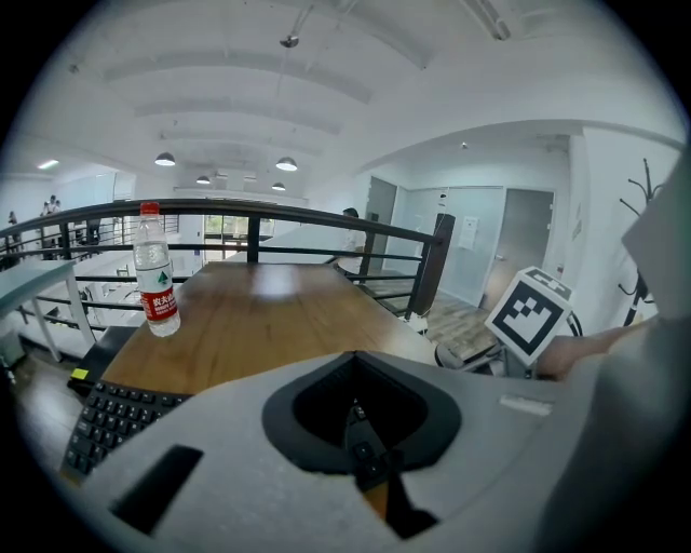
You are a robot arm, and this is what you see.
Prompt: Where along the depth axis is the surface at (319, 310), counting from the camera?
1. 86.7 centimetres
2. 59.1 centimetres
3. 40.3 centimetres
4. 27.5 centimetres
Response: 3

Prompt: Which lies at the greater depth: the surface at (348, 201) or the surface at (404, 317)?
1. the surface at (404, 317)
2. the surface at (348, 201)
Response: 2

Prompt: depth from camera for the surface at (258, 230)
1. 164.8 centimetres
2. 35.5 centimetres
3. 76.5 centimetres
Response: 3

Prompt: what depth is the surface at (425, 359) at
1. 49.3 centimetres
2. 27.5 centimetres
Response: 2

